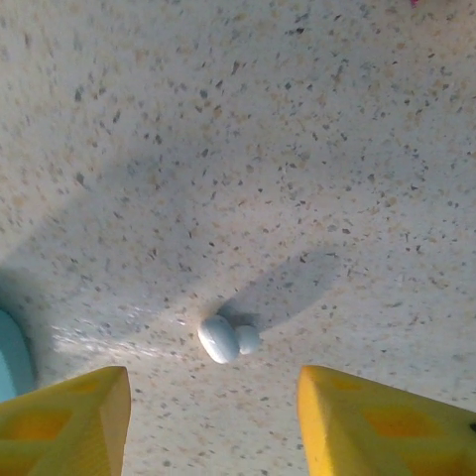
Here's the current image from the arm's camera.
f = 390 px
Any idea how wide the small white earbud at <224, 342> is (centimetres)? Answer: 2.3
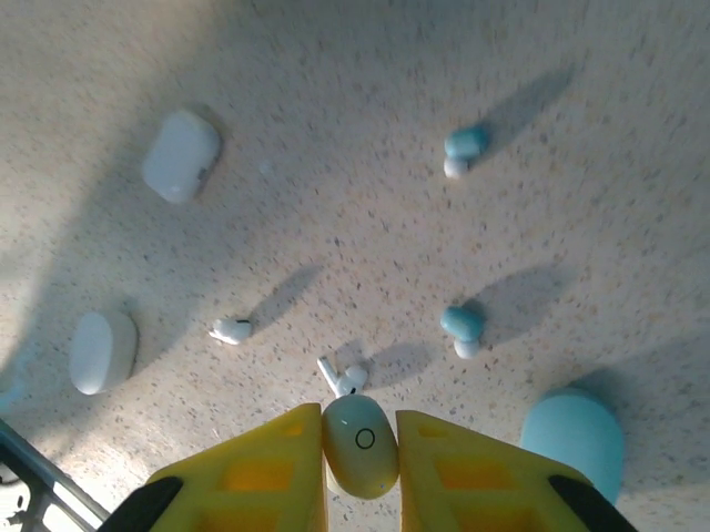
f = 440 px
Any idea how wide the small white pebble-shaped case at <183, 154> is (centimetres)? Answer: 4.4
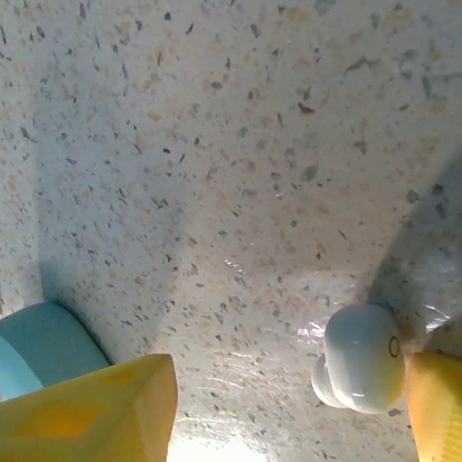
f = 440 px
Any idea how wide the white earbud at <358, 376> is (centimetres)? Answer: 1.5
